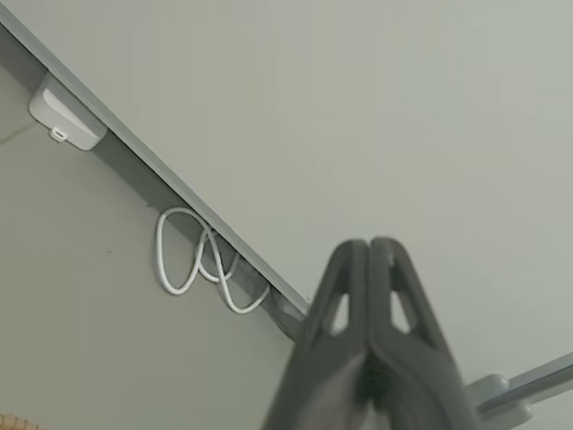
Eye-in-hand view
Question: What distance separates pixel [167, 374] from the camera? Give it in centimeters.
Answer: Approx. 75.1 centimeters.

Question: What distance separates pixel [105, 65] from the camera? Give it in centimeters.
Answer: Approx. 76.6 centimeters.

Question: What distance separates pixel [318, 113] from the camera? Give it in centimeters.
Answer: Approx. 73.5 centimeters.

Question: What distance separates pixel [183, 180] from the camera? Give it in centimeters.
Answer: Approx. 83.3 centimeters.

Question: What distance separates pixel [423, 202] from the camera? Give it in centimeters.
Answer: Approx. 76.9 centimeters.

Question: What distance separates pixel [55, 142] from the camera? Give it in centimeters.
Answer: Approx. 81.6 centimeters.

